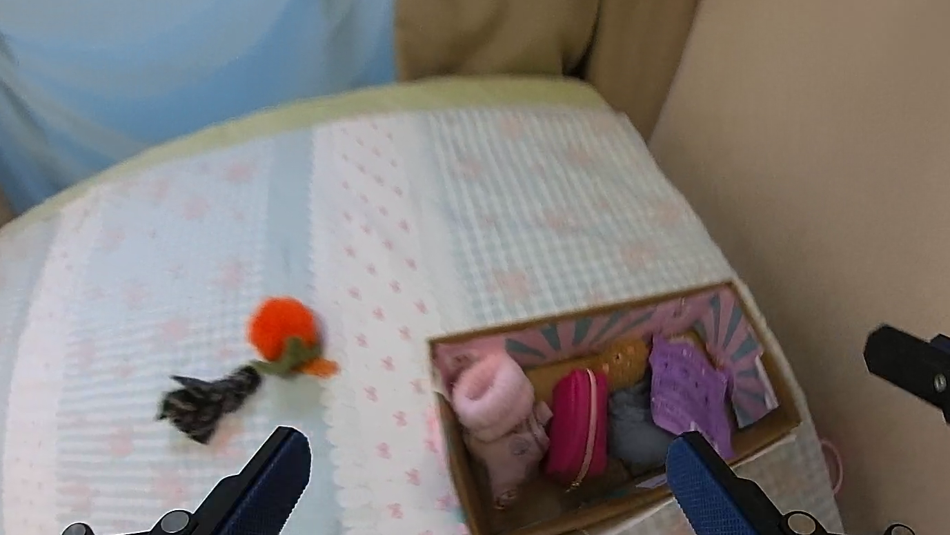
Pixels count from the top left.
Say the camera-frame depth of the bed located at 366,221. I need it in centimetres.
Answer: Around 50.8cm
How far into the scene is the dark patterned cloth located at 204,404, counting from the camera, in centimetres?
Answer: Around 35.3cm
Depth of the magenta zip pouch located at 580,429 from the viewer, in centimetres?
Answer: Around 33.3cm
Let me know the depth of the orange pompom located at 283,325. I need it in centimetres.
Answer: Around 37.7cm
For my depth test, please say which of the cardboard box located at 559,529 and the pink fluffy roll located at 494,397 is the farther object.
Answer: The pink fluffy roll
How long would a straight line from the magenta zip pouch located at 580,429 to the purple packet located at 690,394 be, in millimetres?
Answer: Around 109mm
